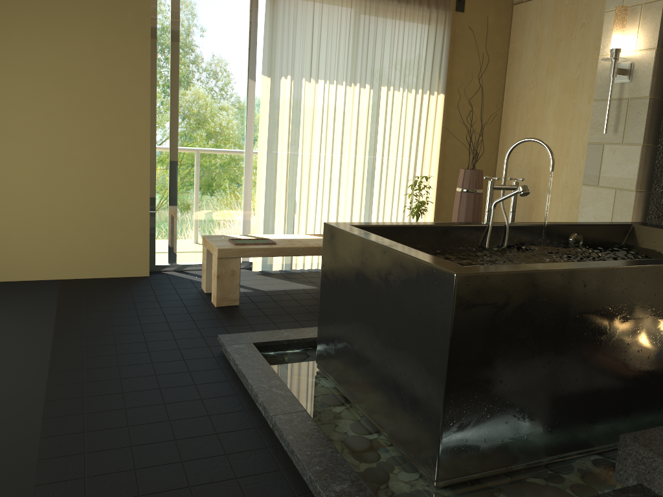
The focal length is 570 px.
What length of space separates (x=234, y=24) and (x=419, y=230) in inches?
108

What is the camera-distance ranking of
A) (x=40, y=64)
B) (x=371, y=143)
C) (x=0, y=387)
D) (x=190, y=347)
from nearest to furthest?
1. (x=0, y=387)
2. (x=190, y=347)
3. (x=40, y=64)
4. (x=371, y=143)

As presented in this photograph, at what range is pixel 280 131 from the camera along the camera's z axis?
4.71m

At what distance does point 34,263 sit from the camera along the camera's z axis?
4.20 m

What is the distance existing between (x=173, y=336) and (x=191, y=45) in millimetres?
2450

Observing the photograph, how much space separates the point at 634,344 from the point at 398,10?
371 centimetres

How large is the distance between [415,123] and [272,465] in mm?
3792

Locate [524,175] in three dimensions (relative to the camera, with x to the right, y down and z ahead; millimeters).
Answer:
(1791, -600, 5320)

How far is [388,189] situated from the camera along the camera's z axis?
17.0ft

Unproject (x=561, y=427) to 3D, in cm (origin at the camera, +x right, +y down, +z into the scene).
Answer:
(83, 68, 207)

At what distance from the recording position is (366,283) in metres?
2.32

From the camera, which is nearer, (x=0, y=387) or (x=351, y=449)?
(x=351, y=449)

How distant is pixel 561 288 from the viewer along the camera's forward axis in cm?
195

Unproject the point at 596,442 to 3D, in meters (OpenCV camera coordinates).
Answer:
(1.00, 0.76, 2.16)

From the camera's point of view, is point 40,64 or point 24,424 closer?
point 24,424

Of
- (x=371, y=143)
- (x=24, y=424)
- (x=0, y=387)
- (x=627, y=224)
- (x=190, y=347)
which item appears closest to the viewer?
(x=24, y=424)

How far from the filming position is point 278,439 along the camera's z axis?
218cm

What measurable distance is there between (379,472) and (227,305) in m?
2.08

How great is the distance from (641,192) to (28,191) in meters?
4.28

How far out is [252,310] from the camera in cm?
379

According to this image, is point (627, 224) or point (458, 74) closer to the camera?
point (627, 224)

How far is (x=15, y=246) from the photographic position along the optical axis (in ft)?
13.5

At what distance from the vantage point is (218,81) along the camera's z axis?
15.3 ft
